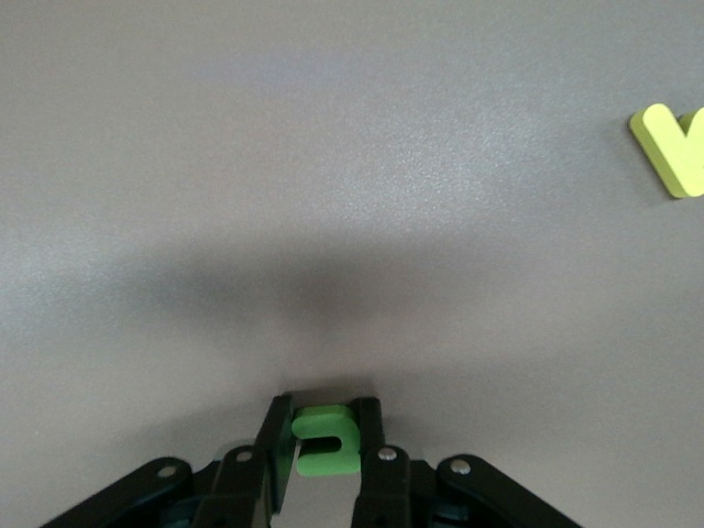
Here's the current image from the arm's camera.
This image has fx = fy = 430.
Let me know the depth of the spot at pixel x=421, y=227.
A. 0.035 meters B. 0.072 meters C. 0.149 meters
C
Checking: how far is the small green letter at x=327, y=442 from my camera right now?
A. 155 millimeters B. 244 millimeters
A
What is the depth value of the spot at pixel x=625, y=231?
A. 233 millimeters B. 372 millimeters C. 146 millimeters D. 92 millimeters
C
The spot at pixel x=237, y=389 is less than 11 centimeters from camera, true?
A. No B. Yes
A
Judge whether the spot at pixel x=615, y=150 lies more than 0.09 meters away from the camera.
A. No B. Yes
B
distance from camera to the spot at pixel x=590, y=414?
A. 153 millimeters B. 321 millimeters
A
